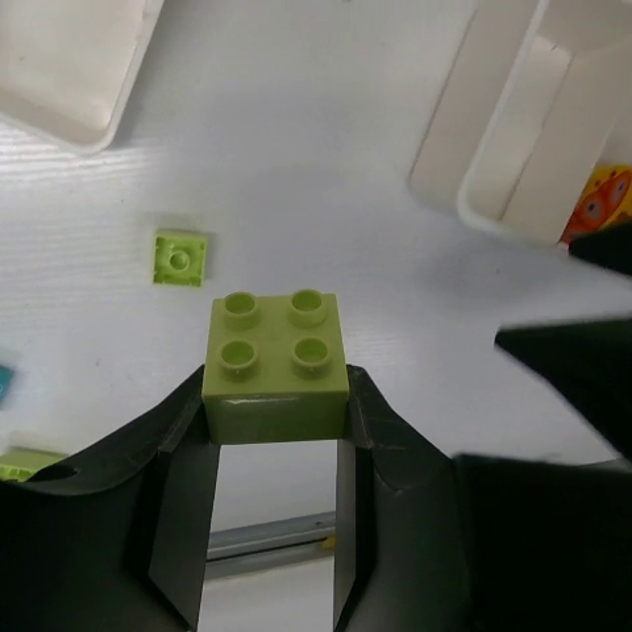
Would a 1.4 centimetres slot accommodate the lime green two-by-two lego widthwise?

No.

